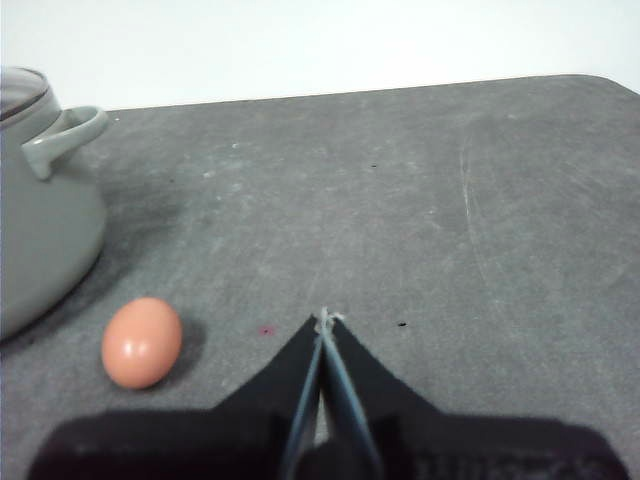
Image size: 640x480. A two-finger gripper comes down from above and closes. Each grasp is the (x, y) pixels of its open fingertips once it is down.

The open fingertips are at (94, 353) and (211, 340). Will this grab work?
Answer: Yes

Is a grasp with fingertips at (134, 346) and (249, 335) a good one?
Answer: No

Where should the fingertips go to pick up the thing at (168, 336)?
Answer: [[92, 358], [209, 345]]

